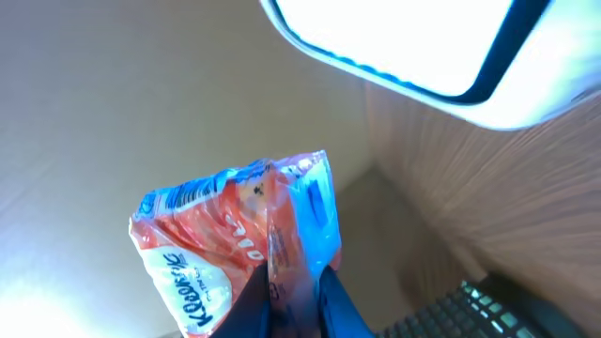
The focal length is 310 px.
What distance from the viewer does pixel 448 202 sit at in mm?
470

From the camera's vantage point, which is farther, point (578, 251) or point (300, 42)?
point (578, 251)

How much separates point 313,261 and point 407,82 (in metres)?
0.077

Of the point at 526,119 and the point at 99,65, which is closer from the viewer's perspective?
the point at 526,119

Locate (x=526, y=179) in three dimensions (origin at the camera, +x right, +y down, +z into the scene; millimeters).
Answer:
(181, 10, 239)

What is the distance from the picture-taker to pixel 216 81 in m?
0.278

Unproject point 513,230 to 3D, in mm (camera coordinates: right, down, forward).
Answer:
(237, 69, 332)

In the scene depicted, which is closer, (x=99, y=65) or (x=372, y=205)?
(x=99, y=65)

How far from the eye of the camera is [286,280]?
7.6 centimetres

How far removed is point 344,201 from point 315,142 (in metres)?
0.458

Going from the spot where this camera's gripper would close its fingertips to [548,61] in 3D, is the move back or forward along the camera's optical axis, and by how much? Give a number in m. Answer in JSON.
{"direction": "back", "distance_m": 0.024}

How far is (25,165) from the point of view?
9.29 inches

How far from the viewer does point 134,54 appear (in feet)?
0.748

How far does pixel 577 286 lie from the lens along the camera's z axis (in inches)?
11.54

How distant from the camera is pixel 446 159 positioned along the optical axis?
35.2cm

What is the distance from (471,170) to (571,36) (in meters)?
0.282

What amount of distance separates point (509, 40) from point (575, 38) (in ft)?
0.039

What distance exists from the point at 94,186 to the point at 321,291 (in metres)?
0.284

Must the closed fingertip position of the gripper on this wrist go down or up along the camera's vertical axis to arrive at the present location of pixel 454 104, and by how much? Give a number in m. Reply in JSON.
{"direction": "up", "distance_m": 0.058}

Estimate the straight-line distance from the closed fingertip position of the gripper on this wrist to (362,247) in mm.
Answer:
813

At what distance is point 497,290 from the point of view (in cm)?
47.9

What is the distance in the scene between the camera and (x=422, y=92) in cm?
11.5

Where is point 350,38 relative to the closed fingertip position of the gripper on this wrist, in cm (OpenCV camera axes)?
(2.0, -8.2, 1.7)

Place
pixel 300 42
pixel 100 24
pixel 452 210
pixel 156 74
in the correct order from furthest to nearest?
pixel 452 210 → pixel 156 74 → pixel 100 24 → pixel 300 42

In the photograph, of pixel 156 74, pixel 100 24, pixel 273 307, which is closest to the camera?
pixel 273 307

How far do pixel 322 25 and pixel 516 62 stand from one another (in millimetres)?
66

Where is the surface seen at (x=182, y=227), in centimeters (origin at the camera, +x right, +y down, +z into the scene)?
(-3.9, 2.0, 10.2)
